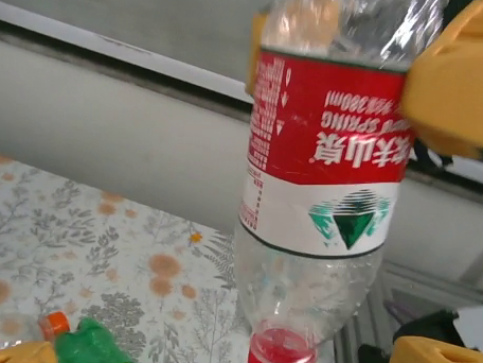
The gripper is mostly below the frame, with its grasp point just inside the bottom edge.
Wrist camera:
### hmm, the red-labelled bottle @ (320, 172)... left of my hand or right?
Going by the photo, right.

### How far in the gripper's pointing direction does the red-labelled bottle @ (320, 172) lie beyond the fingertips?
Around 5.8 centimetres forward.

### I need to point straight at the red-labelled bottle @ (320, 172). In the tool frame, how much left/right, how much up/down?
You'd move 3.2 centimetres right and 2.3 centimetres up.

